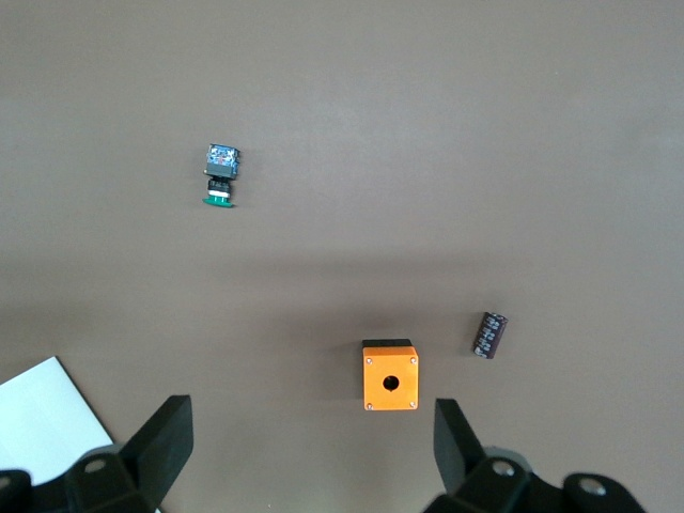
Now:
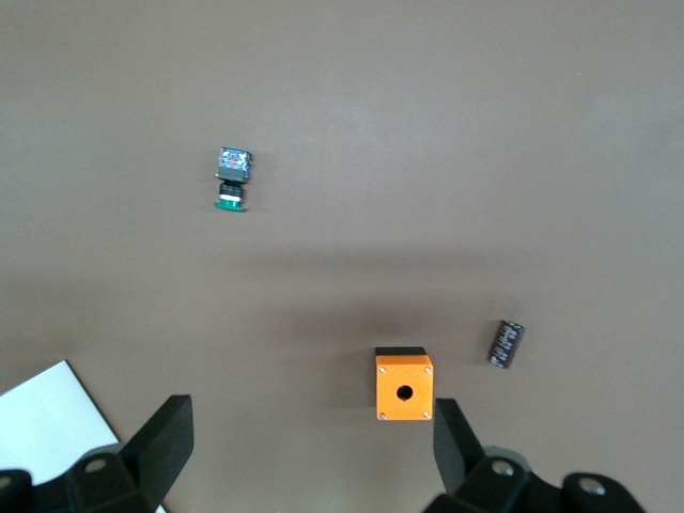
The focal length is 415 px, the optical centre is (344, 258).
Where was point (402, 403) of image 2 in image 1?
[388, 393]
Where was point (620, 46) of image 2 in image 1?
[594, 46]
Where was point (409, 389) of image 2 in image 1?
[395, 379]
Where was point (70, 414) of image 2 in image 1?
[60, 409]
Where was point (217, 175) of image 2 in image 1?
[205, 172]
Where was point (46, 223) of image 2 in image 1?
[35, 221]
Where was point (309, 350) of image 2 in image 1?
[298, 343]
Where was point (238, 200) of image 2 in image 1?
[227, 196]
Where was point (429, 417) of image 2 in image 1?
[415, 406]
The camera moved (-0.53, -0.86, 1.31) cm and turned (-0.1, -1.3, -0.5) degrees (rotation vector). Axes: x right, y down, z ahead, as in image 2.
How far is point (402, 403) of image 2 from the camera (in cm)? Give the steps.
Match in image 1: (388, 393)
Lens distortion: small
Corrected for the turn = (388, 393) rotated by (0.1, 1.3, 0.5) degrees = (396, 393)
Shift in y = 393 - 403 = -10 px
Pixels from centre = 393 - 258 = 135 px
Depth = (focal length * move down - pixels from centre * move ahead) / shift = (415 * (-0.86) - 135 * 1.31) / (-10) = (-356.9 - 176.85) / (-10) = -533.75 / (-10) = 53.4 cm
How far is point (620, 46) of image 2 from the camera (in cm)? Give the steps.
Match in image 1: (594, 46)
Lens distortion: small
Corrected for the turn = (594, 46) rotated by (0.1, 1.3, 0.5) degrees = (609, 44)
Shift in x = 609 - 620 = -11 px
Pixels from centre = 609 - 344 = 265 px
Depth = (focal length * move right - pixels from centre * move ahead) / shift = (415 * (-0.53) - 265 * 1.31) / (-11) = (-219.95 - 347.15) / (-11) = -567.1 / (-11) = 51.6 cm
